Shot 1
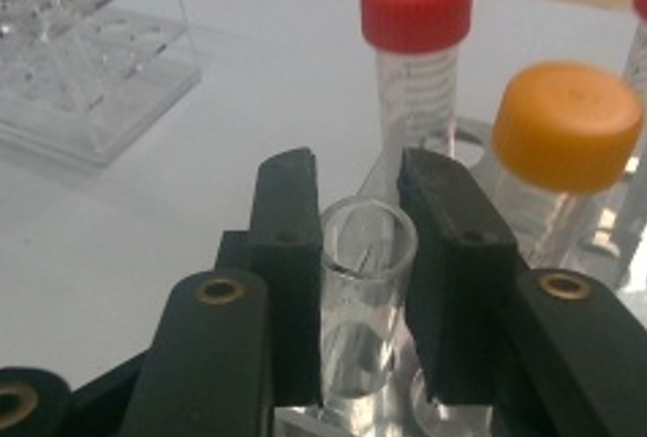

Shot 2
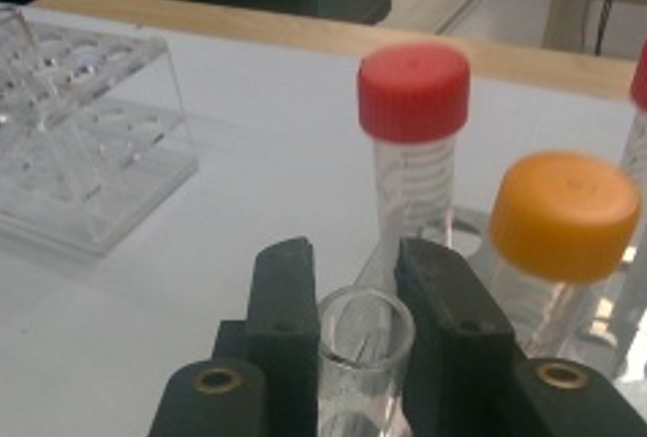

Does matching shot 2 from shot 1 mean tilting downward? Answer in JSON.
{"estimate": "no"}
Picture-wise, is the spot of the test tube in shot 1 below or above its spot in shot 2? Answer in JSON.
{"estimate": "above"}
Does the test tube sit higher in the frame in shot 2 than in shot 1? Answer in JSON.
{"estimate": "no"}
